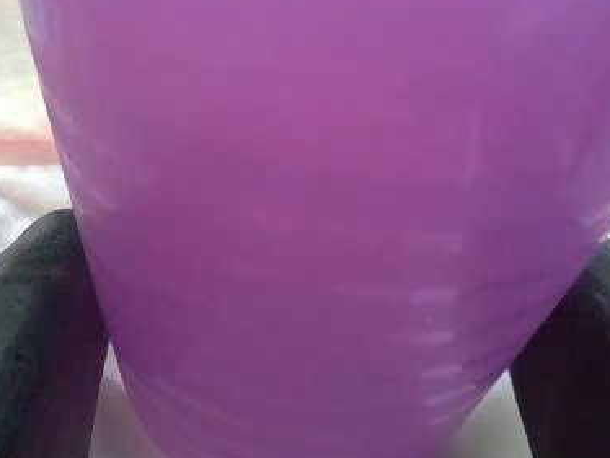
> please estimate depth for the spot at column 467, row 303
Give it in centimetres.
6
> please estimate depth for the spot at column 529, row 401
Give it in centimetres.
9
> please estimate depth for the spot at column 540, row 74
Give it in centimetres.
5
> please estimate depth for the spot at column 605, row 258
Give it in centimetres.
8
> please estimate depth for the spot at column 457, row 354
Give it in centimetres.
7
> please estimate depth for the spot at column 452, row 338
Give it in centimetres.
7
